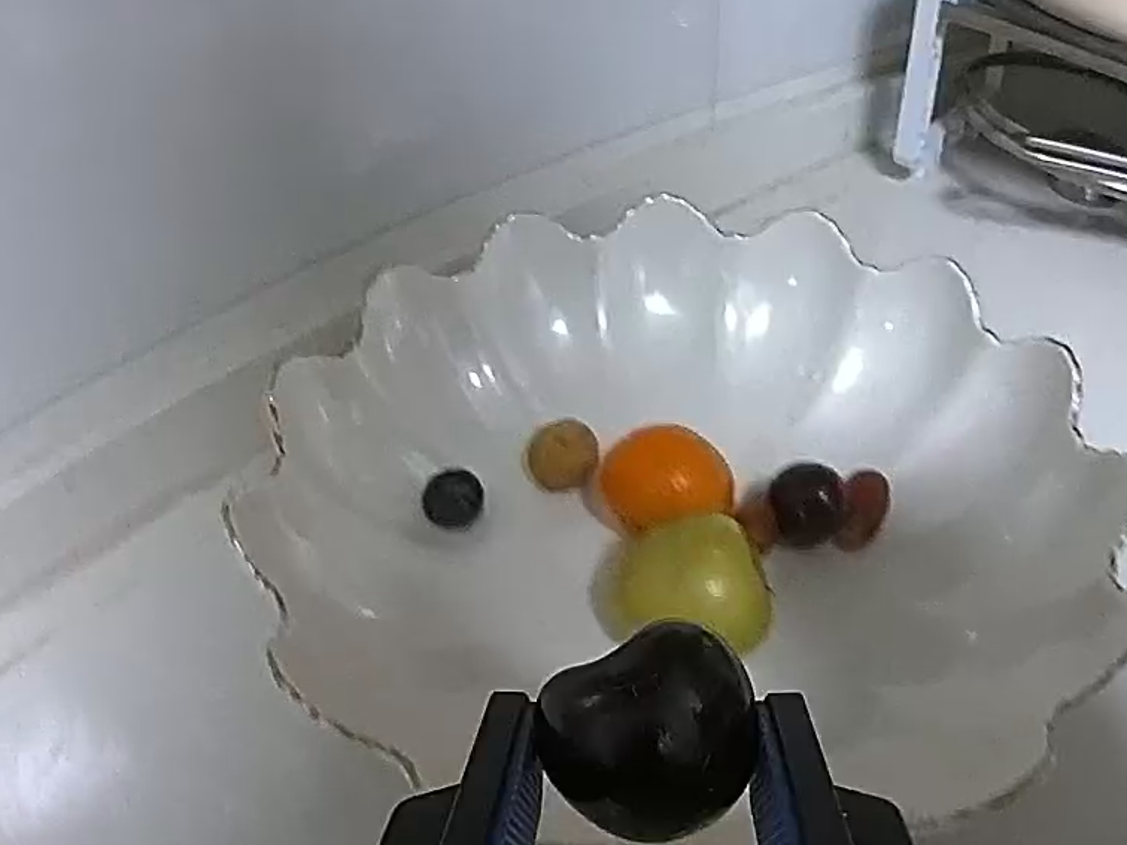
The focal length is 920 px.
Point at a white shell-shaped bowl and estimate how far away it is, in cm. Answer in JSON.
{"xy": [939, 647], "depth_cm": 28.8}
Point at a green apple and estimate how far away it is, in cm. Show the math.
Pixel: (692, 567)
Edge pixels: (619, 563), (768, 592)
Size in pixels = √((768 - 619)² + (592 - 563)²) = 152 px
Real size ≈ 4.4 cm
Depth = focal length · real size / size in pixels = 920 · 4.4 / 152 = 26.6 cm
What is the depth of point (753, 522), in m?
0.313
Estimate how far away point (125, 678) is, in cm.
28.7
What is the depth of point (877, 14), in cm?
53.4
